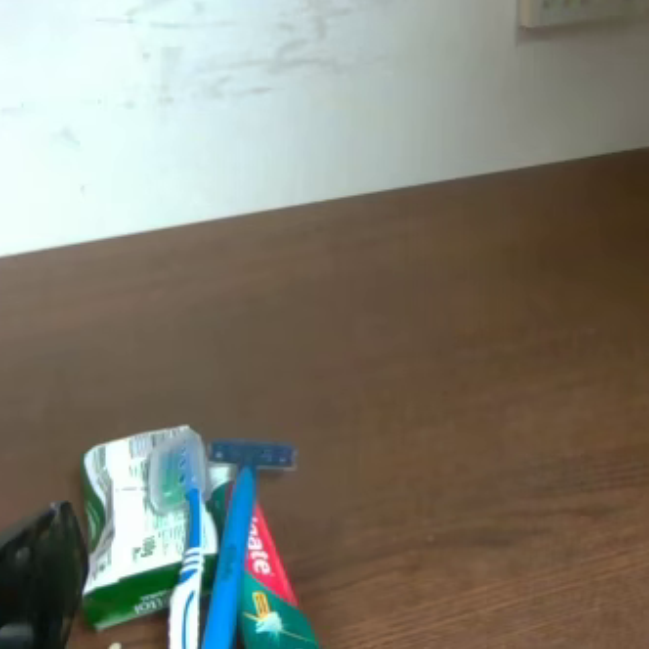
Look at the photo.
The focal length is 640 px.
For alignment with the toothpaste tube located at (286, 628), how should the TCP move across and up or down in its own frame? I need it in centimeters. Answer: left by 4.0, down by 14.5
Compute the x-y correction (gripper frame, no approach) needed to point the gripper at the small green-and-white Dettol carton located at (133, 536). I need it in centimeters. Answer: left by 10.8, down by 13.0
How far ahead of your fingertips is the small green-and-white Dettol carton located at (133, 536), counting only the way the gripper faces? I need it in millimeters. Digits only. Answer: 129
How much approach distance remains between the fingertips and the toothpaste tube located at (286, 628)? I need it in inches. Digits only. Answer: 3.9
